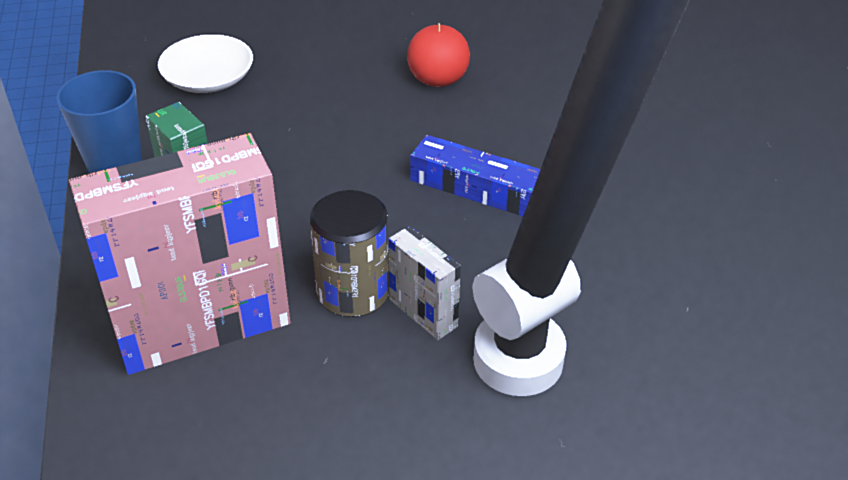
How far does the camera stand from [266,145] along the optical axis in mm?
1215

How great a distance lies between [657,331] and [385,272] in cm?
27.5

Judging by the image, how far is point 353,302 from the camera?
99.9cm

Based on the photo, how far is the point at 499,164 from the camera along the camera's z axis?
3.715ft

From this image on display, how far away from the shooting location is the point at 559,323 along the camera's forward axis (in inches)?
39.96

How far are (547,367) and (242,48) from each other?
25.18 inches

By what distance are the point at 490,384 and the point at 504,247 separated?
19.2 cm

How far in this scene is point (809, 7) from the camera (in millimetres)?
1452

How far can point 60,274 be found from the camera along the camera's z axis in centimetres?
105.8

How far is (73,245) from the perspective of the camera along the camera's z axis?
1090 millimetres

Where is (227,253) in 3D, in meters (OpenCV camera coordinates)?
(-0.176, 0.012, 0.915)

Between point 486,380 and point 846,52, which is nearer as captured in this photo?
point 486,380

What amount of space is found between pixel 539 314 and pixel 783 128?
1.768 feet

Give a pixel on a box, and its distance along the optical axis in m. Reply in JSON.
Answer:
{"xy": [186, 249], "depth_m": 0.892}

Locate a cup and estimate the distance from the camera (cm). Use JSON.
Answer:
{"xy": [104, 129], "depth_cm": 109.0}

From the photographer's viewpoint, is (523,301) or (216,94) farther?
(216,94)

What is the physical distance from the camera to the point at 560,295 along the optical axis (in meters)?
0.888

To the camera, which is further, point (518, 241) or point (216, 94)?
point (216, 94)

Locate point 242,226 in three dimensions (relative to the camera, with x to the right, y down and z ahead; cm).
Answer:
(-16.0, -1.2, 90.2)
